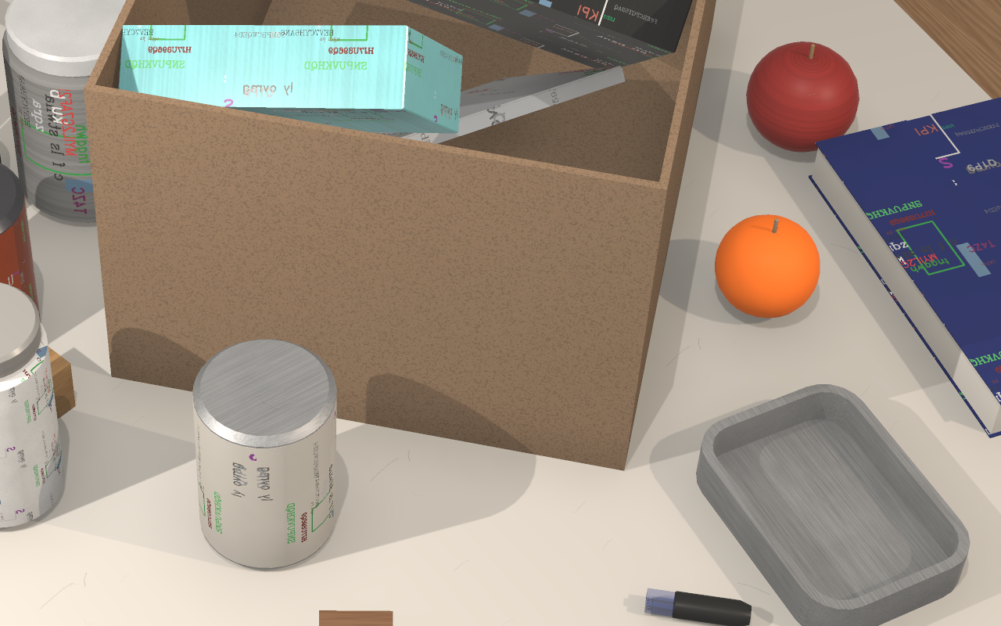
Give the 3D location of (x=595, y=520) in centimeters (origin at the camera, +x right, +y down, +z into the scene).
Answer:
(5.3, 11.5, 128.4)

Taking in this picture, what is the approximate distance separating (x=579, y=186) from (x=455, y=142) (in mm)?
335

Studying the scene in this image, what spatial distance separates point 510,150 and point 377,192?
30.4cm

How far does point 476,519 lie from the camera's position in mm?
1280

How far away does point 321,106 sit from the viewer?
3.849 feet

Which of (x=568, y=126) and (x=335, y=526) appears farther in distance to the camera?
(x=568, y=126)

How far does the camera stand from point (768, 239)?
1362 millimetres

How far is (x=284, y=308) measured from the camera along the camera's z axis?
49.83 inches

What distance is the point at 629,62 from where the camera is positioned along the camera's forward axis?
137.0 cm

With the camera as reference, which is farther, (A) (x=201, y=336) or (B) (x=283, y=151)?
(A) (x=201, y=336)

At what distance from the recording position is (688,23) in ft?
5.17

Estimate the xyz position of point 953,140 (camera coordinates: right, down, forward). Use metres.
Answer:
(0.288, -0.110, 1.472)

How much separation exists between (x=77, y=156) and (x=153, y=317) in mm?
137

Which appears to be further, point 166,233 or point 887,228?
point 887,228

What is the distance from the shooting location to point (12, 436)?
1.20 m

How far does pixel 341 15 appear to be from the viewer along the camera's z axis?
156.4 centimetres

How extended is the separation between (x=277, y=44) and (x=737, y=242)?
32.8 cm
